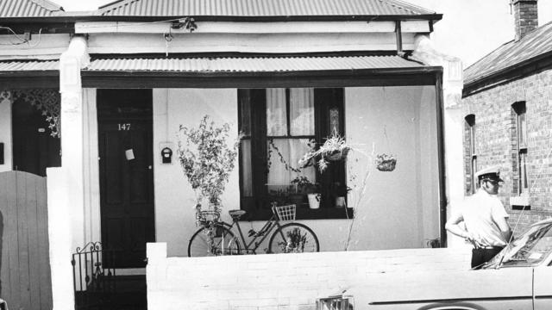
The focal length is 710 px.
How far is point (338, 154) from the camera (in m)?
10.750
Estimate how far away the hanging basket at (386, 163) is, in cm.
1021.9
